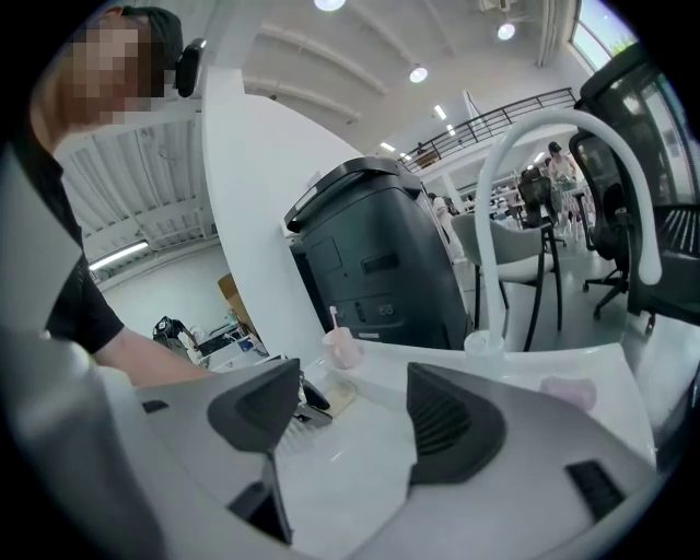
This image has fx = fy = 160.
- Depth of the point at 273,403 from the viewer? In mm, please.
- Approx. 64 mm.
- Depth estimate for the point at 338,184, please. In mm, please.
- Approx. 459 mm.
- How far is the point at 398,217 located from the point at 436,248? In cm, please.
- Approx. 20.8 cm.
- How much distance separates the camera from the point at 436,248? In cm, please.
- Approx. 55.9 cm.
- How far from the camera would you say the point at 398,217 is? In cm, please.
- Approx. 46.4 cm.
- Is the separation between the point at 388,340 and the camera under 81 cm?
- Yes.
